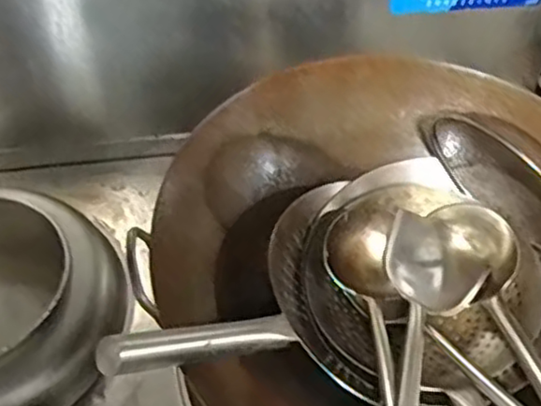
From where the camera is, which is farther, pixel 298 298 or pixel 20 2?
pixel 20 2

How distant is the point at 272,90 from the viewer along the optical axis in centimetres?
89.0

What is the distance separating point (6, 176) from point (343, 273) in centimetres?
56.5

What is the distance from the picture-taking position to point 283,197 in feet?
2.946

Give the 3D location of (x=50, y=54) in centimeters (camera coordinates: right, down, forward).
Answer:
(-30.6, -20.7, 97.9)

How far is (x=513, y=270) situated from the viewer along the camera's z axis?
84.8 centimetres

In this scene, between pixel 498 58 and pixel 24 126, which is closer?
pixel 24 126

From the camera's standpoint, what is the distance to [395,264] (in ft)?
2.870

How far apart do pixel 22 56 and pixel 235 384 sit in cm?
56.7

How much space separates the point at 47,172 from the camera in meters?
1.106

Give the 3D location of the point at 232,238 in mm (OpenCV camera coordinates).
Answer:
(-45, 42, 848)

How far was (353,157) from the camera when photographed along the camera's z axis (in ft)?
3.272

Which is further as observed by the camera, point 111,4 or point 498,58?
point 498,58

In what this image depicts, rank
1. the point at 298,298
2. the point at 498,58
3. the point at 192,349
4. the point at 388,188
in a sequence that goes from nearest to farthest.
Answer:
the point at 192,349 < the point at 298,298 < the point at 388,188 < the point at 498,58

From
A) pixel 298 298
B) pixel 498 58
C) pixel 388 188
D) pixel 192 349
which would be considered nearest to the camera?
pixel 192 349

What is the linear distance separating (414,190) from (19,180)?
613 millimetres

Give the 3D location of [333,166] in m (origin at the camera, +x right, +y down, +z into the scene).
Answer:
(0.087, -0.051, 0.944)

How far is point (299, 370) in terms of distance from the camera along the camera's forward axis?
2.506ft

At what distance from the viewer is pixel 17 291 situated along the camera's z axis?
102.4cm

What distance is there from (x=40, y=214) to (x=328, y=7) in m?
0.500

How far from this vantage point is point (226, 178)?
852mm

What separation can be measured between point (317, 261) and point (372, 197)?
4.39 inches

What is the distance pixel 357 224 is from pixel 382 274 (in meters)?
0.073
